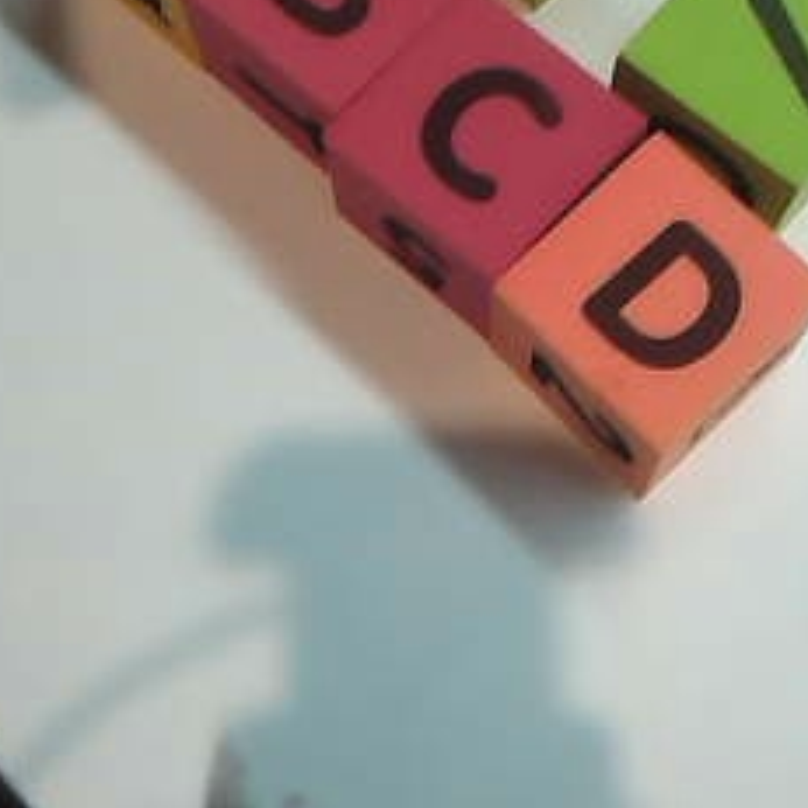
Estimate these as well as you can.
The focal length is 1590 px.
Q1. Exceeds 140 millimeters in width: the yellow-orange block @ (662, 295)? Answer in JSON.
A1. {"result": false}

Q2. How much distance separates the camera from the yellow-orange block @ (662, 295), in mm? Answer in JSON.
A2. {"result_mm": 328}

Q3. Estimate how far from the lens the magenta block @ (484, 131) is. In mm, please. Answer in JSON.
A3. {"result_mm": 342}

